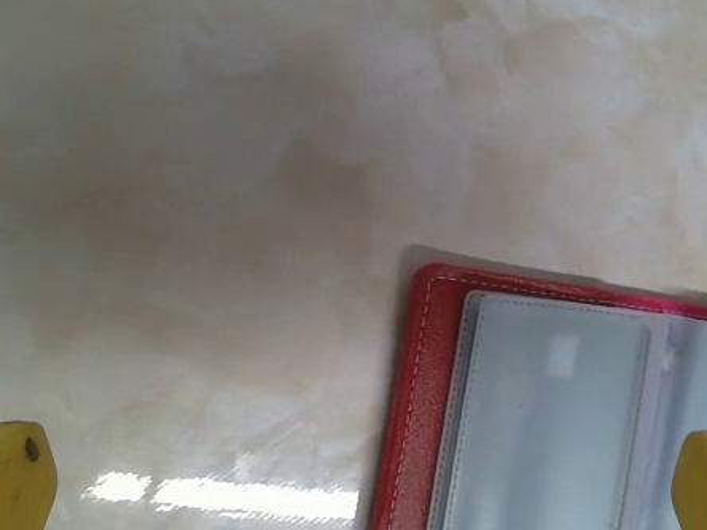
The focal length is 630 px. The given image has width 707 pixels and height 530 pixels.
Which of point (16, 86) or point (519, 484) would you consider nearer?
point (16, 86)

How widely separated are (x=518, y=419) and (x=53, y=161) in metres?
0.13

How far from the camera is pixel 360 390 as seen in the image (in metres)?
0.15

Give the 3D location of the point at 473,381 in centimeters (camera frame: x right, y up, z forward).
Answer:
(3.1, -3.0, 16.2)

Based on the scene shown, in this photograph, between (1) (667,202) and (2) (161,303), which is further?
(1) (667,202)

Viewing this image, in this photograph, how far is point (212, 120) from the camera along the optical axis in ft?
0.45

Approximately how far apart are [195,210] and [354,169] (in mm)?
38

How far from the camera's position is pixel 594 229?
0.17 m

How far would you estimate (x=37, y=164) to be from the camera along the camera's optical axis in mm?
128

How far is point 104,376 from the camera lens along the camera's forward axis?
5.39 inches

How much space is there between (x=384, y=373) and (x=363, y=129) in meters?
0.06

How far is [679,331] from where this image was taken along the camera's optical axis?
18.0 centimetres

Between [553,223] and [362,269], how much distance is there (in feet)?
0.18

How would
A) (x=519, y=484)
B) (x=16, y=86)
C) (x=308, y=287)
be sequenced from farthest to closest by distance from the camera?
(x=519, y=484), (x=308, y=287), (x=16, y=86)

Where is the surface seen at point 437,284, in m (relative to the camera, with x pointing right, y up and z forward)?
(0.021, -0.005, 0.156)

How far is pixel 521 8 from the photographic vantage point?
0.15 m

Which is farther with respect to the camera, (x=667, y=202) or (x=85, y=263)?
(x=667, y=202)

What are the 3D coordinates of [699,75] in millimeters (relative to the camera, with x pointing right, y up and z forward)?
(98, 54, 172)

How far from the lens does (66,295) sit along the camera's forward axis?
133 millimetres

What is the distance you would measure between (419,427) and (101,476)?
0.07m

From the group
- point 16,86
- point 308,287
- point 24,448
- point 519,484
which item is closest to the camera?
point 24,448

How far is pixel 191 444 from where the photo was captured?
144 mm

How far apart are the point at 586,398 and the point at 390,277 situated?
2.66 inches
